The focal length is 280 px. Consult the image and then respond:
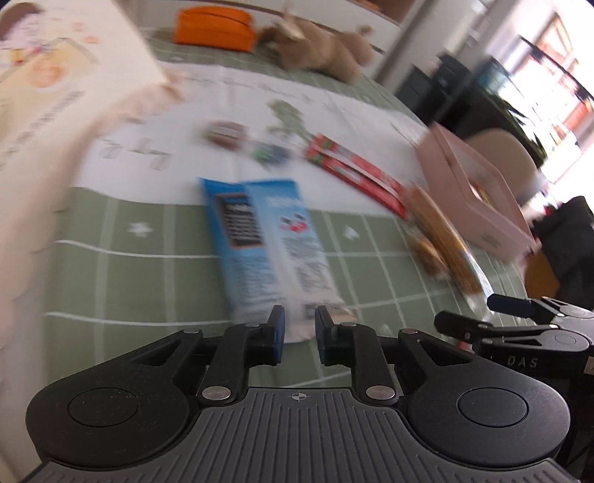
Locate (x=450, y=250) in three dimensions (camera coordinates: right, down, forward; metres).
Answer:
(0.179, 0.005, 0.291)

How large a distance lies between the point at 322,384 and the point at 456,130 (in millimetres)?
2711

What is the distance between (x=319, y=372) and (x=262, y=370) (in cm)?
4.0

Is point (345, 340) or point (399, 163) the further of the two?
point (399, 163)

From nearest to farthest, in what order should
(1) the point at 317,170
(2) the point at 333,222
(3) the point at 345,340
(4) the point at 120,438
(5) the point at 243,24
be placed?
(4) the point at 120,438, (3) the point at 345,340, (2) the point at 333,222, (1) the point at 317,170, (5) the point at 243,24

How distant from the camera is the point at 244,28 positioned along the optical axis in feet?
1.278

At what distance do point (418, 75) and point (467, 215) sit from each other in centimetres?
219.7

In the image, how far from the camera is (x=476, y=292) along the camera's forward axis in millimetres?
275

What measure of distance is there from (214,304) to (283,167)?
0.538 ft

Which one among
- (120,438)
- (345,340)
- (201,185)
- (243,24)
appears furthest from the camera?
(243,24)

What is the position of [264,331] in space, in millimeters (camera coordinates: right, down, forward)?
(-12, 32, 100)

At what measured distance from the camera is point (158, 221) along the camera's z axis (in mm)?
193

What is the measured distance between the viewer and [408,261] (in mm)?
277

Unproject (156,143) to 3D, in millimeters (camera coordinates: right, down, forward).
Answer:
(-137, -100, 234)

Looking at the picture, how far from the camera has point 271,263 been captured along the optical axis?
192 mm

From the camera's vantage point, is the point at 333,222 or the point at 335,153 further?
the point at 335,153

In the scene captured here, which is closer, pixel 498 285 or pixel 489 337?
pixel 489 337

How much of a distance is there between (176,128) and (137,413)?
27.7 cm

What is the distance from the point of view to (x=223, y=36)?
15.39 inches

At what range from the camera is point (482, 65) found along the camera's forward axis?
152.9cm

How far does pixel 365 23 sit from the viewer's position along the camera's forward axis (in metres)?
1.025

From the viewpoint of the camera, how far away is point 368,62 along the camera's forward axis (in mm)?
498

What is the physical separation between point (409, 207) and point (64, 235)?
35.2 centimetres
